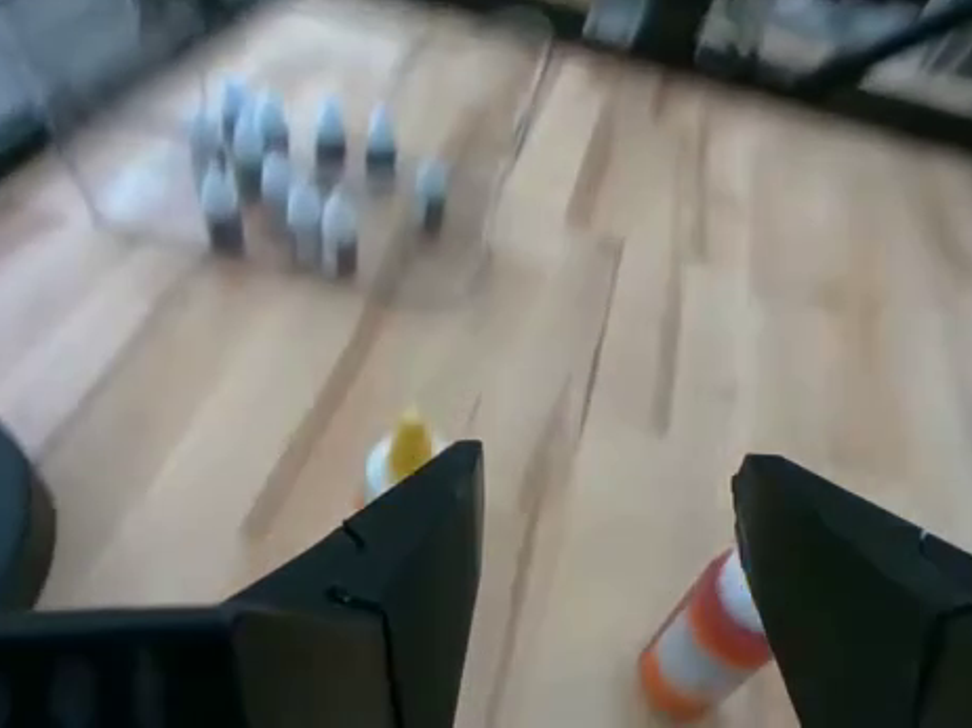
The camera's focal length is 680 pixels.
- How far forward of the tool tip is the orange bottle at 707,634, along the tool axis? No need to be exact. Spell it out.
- eighty-six millimetres
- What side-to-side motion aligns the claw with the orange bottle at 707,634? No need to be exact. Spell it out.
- right by forty-one millimetres
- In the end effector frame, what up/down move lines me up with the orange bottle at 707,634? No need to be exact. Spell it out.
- down by one hundred ten millimetres
